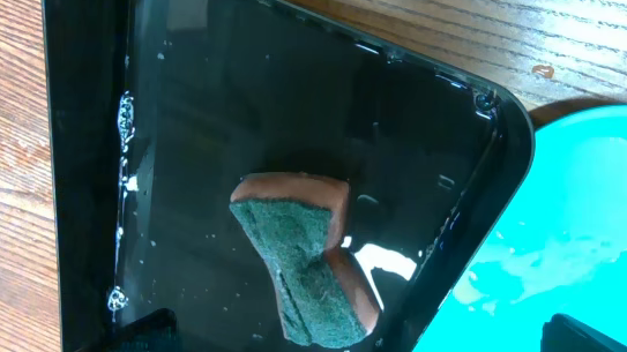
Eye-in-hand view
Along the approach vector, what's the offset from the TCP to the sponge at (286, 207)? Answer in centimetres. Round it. 8 cm.
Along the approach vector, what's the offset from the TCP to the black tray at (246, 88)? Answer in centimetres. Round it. 11 cm.
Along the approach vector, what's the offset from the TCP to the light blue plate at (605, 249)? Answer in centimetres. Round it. 7 cm.
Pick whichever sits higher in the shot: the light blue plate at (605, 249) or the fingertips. The light blue plate at (605, 249).
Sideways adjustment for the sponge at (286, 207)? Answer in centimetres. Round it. Left: 3 cm.
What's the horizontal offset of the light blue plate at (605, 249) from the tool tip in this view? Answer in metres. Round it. Right: 0.11 m.
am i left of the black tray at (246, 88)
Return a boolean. False
